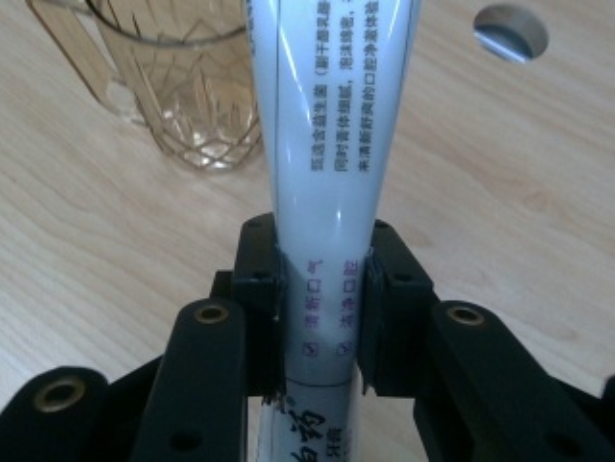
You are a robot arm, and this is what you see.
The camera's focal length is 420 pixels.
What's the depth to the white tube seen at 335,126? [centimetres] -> About 7.2 centimetres
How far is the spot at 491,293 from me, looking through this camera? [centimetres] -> About 22.5 centimetres
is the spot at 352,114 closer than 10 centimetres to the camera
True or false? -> True
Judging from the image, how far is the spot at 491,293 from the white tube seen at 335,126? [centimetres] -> About 18.5 centimetres
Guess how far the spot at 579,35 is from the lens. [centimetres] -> About 29.6 centimetres
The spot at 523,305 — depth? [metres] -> About 0.225 metres
